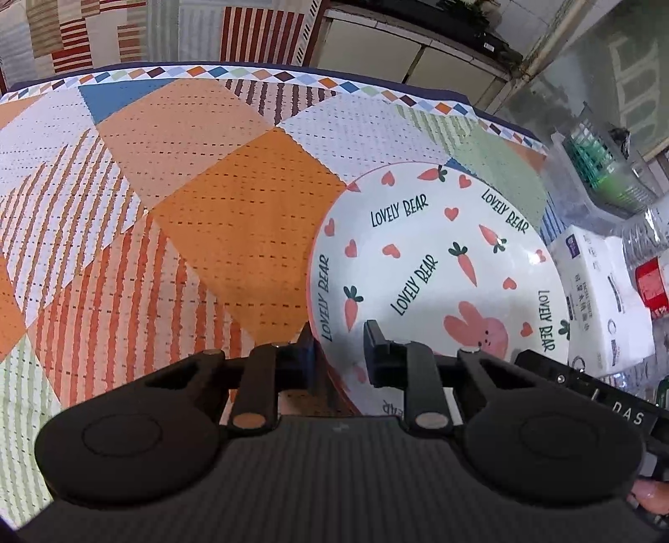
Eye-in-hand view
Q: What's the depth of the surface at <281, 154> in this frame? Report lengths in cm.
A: Approximately 22.5 cm.
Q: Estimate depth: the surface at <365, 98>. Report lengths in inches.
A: Approximately 11.2 in.
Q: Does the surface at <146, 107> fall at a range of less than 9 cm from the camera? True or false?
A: False.
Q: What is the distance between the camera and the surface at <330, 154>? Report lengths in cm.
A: Approximately 23.7 cm.
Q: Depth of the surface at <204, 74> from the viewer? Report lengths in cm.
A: Approximately 24.7 cm.
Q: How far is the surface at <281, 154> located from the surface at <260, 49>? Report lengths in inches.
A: Approximately 34.6 in.
